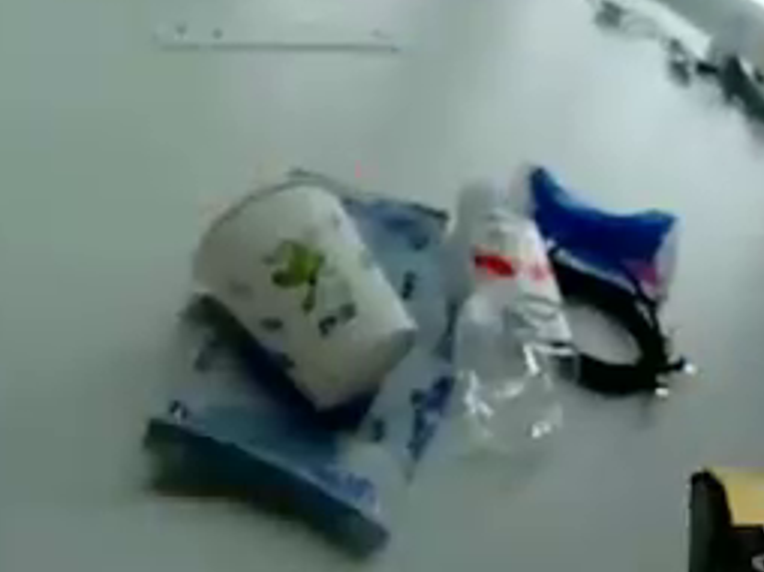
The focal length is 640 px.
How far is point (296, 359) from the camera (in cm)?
24.7
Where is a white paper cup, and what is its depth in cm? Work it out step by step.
Position in the image: (290, 263)
Opposite edges: (237, 206), (388, 369)
Size in pixels = √((388 - 237)² + (369 - 206)²) = 222 px
Actual size ≈ 9.1 cm
Depth = focal length × actual size / size in pixels = 640 × 9.1 / 222 = 26.2 cm
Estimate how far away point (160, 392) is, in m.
0.27
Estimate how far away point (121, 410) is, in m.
0.25
